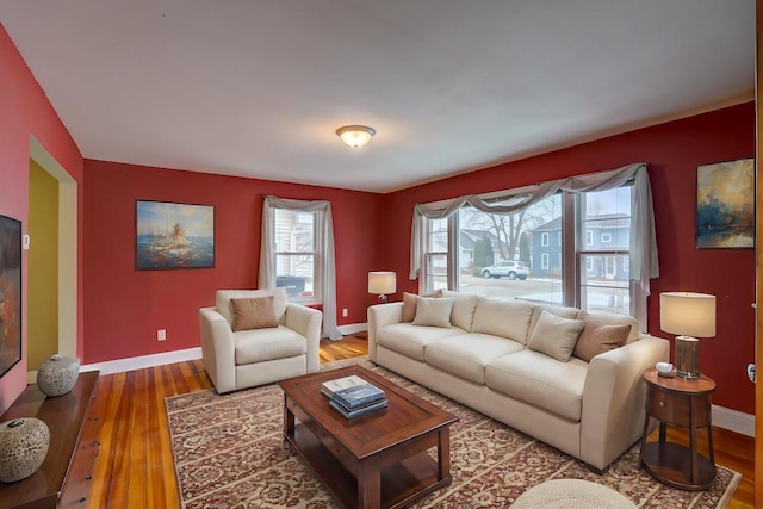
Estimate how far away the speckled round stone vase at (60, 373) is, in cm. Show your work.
Edge pixels: (36, 376), (79, 376)
True size ≈ 24.3 cm
Apparent size = 79 − 36 = 43 px
Focal length ≈ 360 px
Distance = focal length × true size ÷ apparent size = 360 × 24.3 ÷ 43 = 203.4 cm
